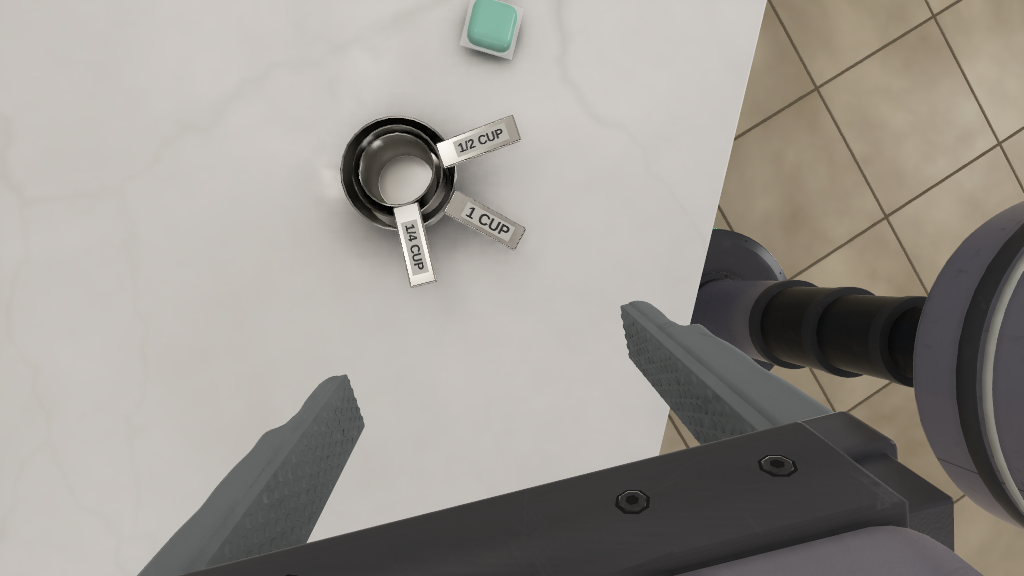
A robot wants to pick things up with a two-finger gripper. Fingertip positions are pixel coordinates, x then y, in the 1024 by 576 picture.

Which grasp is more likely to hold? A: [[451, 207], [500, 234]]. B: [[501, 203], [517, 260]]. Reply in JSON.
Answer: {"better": "B", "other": "too_narrow"}

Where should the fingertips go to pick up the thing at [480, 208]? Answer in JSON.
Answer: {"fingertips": [[470, 248], [489, 197]]}

